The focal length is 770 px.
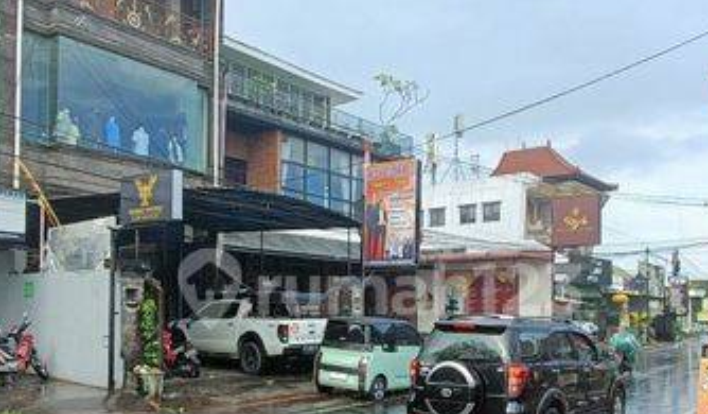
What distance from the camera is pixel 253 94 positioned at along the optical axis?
2671 centimetres

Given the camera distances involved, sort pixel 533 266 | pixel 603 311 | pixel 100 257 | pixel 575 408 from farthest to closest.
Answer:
pixel 603 311 → pixel 533 266 → pixel 100 257 → pixel 575 408

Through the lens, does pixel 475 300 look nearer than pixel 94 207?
No

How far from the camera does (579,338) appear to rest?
1087cm

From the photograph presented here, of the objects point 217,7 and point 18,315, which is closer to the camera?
point 18,315

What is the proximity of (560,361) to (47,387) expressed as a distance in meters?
10.3

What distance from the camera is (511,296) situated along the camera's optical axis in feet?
119

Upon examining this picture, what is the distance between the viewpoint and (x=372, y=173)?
878 inches

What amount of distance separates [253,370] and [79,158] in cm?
680

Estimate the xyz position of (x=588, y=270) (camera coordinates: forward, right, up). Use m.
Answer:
(42.40, 13.19, -3.64)

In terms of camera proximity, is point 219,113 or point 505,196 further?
point 505,196

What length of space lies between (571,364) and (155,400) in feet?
24.9

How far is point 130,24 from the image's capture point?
70.3 feet

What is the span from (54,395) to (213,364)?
650 cm

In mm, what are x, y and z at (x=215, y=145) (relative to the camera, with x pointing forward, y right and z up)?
(23295, -4105, 1751)

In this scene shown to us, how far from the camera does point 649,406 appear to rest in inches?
591

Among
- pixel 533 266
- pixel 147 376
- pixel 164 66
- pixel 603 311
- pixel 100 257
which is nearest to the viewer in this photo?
pixel 147 376

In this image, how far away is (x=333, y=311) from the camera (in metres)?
24.2

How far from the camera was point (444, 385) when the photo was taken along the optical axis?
8998mm

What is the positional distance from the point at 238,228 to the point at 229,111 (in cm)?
479

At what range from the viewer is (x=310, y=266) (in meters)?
29.1

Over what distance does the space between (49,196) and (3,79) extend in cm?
285

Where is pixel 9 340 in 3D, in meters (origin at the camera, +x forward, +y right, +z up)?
(16.12, -7.22, -2.85)
